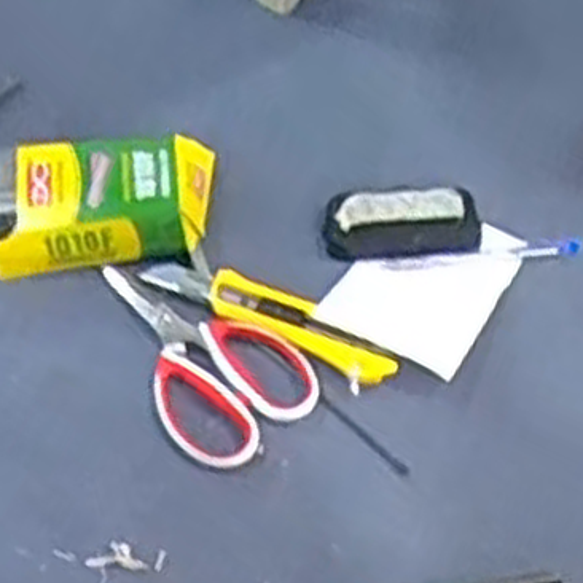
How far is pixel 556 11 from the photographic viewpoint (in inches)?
41.64

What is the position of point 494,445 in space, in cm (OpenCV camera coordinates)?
(13.4, 10.1, 78.0)

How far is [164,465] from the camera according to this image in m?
0.77

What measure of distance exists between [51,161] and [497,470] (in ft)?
1.24

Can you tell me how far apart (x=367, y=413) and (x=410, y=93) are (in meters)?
0.28

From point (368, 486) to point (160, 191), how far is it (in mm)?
253

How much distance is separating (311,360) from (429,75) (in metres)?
0.28

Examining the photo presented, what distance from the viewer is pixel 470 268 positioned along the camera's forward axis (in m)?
0.85

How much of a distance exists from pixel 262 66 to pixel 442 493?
1.275ft

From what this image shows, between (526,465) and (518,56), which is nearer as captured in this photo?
(526,465)

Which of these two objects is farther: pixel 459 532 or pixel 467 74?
pixel 467 74

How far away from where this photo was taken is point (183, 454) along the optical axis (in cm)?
77.1

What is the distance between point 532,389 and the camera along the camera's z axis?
804 mm

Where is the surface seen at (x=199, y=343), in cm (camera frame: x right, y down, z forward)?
(-6.1, 3.6, 81.4)

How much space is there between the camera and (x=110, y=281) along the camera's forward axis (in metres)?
0.85

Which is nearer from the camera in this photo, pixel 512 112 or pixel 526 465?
pixel 526 465

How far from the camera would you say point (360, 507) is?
2.472 feet

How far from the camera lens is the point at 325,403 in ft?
2.59

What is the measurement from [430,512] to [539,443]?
0.09 meters

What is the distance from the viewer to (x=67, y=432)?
0.78m

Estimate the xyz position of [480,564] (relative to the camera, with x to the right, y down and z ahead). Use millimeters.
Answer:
(118, 170, 728)
